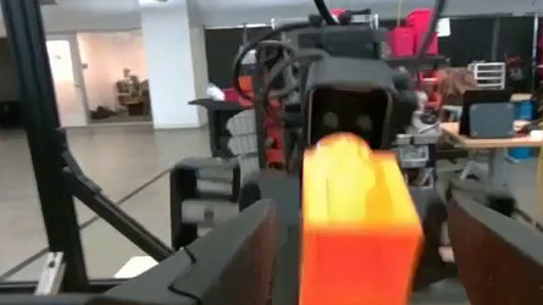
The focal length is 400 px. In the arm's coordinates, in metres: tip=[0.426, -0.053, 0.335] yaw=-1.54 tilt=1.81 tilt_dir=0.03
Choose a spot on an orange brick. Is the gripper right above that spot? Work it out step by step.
Orange brick: pixel (350, 248)
Where the gripper would land: (361, 227)
Gap right in the image ≈ -0.003 m
Gap up in the image ≈ 0.000 m
Image right, in the arm's axes = (cos(yaw), sin(yaw)) = (cos(-1.54), sin(-1.54)) = (0.031, -1.000)
Image up, in the arm's axes = (-sin(yaw), cos(yaw)) = (1.000, 0.031)
Move = gap right × image right + gap up × image up = -0.003 × (0.031, -1.000) + 0.000 × (1.000, 0.031) = (0.000, 0.003) m
Goal = tip + move = (0.426, -0.053) + (0.000, 0.003) = (0.426, -0.050) m
Length of the move = √(0.000² + 0.003²) = 0.003 m
Lined up (within 0.02 m)? 0.003 < 0.02, so yes
